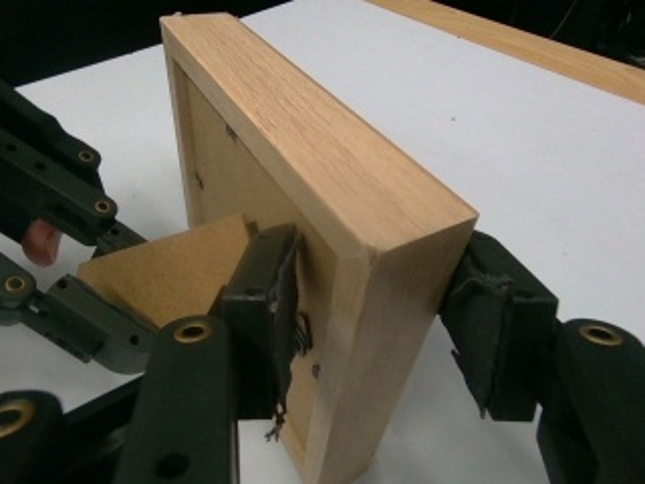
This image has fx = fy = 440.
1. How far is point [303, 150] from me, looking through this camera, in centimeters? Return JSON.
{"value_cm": 9.0}
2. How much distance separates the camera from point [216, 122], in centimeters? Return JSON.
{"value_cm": 14.1}
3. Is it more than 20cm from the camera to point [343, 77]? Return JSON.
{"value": true}
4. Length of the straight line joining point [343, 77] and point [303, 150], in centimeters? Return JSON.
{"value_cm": 30.5}
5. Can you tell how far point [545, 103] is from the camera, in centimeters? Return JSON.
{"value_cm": 31.9}
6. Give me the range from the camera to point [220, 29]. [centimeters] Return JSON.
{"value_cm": 16.2}
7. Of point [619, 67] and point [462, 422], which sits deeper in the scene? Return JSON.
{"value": "point [619, 67]"}
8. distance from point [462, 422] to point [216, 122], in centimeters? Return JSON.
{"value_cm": 14.2}
